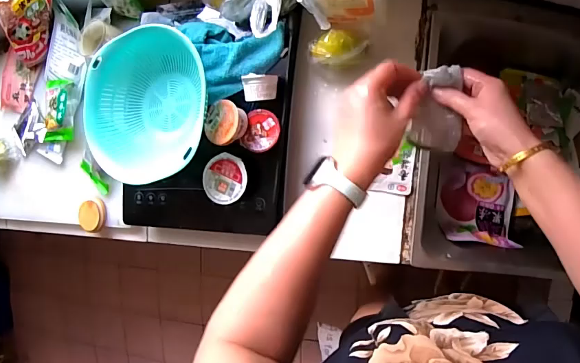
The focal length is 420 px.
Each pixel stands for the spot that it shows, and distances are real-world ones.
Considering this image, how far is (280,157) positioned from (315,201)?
0.216 meters

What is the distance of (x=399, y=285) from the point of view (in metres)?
1.262

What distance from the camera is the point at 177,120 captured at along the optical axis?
0.660 meters

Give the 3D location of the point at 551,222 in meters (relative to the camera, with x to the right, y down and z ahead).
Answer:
(0.249, 0.032, 0.349)

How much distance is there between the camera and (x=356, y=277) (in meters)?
1.423

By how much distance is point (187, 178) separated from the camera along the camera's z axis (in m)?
0.632

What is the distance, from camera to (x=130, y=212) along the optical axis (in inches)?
27.62

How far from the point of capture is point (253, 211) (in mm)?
636

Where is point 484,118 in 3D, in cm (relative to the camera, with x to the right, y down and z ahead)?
(19.0, -6.8, 38.9)

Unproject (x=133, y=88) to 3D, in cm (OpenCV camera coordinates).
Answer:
(-26.4, -15.8, 65.7)

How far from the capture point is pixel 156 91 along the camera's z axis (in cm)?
66.5

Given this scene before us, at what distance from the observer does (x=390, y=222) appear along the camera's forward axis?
627 mm

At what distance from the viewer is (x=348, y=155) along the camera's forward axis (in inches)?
16.34

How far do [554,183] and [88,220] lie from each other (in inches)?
29.24

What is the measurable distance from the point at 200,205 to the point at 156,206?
3.32 inches
